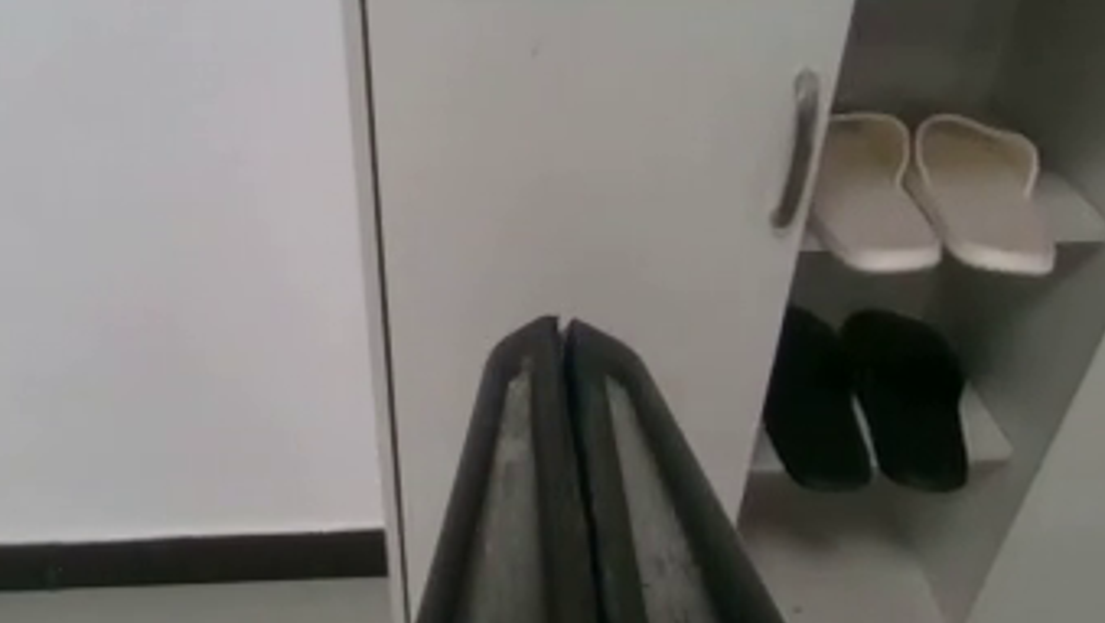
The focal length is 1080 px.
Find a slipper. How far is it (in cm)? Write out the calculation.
Pixel: (976, 161)
Opposite edges: (914, 194), (1031, 194)
Size in pixels = 1031 - 914 = 117 px
True size ≈ 7.4 cm
Distance = focal length · true size / size in pixels = 1080 · 7.4 / 117 = 68.3 cm
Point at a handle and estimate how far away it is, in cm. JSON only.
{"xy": [810, 79], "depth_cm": 52.3}
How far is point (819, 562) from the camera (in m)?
0.990
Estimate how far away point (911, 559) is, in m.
0.990
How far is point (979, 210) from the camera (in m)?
0.667
